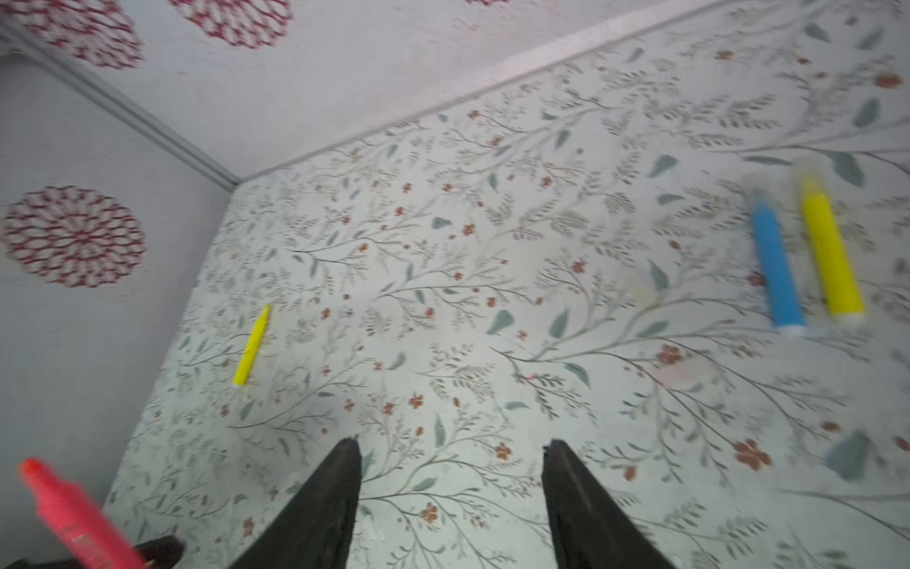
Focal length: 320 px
**Question:** If I want to set a napkin beside the red-pink pen at (96, 542) on the side away from the blue pen at (782, 291), which side of the red-pink pen at (96, 542) is that in the image, right or left?
Options: right | left
**Answer:** left

**Question:** Relative to the blue pen at (782, 291), which way, right or left in the camera view, is the gripper's sideways misalignment?
Options: left | right
**Answer:** left

**Question:** If the image is read out row by row starting from the top, is the blue pen at (782, 291) reached after the red-pink pen at (96, 542)?
Options: no | yes
**Answer:** no

